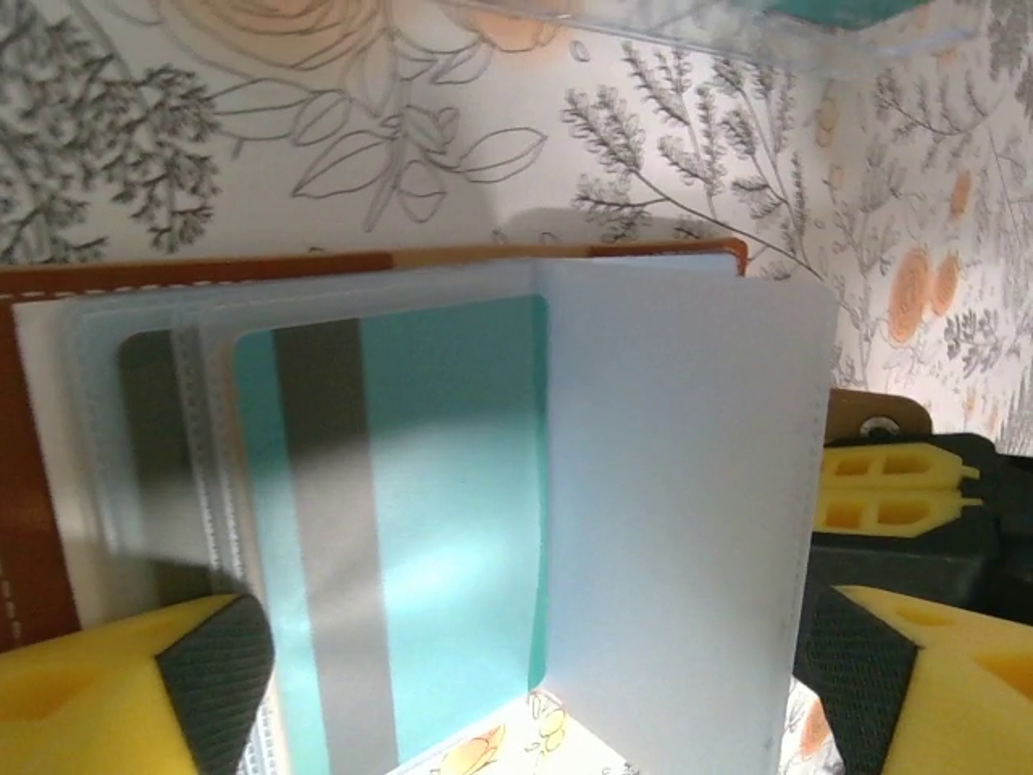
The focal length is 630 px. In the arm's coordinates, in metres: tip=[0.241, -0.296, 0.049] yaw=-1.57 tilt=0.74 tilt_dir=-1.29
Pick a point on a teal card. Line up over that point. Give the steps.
Teal card: pixel (454, 517)
Going straight down, the gripper lands at: (433, 549)
Offset right in the image ≈ 0.005 m
Offset up in the image ≈ 0.004 m
Image right, in the arm's axes = (cos(yaw), sin(yaw)) = (cos(-1.57), sin(-1.57)) = (0.001, -1.000)
Image up, in the arm's axes = (-sin(yaw), cos(yaw)) = (1.000, 0.001)
Move = offset right × image right + offset up × image up = 0.005 × (0.001, -1.000) + 0.004 × (1.000, 0.001) = (0.004, -0.005) m
Target = tip + move = (0.241, -0.296) + (0.004, -0.005) = (0.245, -0.301) m
Length of the move = √(0.004² + (-0.005)²) = 0.006 m
Lined up to begin with (within 0.02 m)? 0.006 < 0.02, so yes
